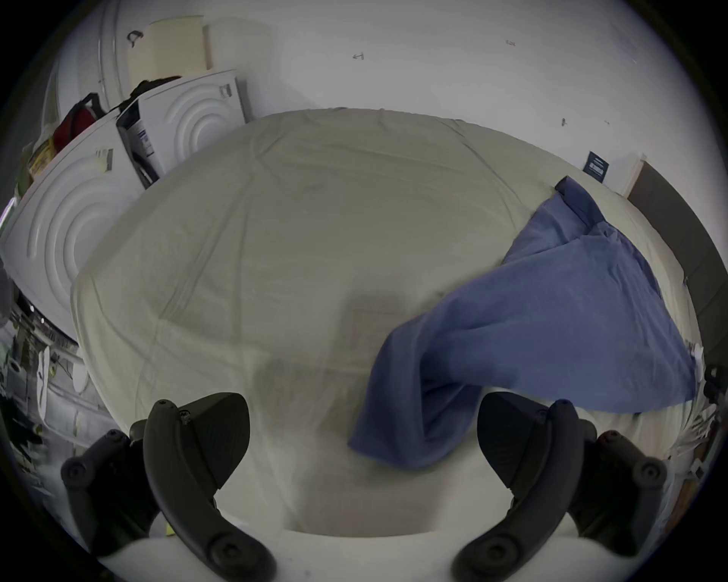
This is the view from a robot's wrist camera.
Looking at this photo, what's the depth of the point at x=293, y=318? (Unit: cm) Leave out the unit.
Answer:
16
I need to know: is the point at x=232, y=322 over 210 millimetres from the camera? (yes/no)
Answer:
No.
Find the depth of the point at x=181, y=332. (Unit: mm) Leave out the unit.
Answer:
146
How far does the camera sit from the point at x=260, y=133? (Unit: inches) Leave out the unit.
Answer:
19
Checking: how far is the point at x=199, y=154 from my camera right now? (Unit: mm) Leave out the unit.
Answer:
452
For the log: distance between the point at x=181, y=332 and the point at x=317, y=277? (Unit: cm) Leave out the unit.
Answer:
14
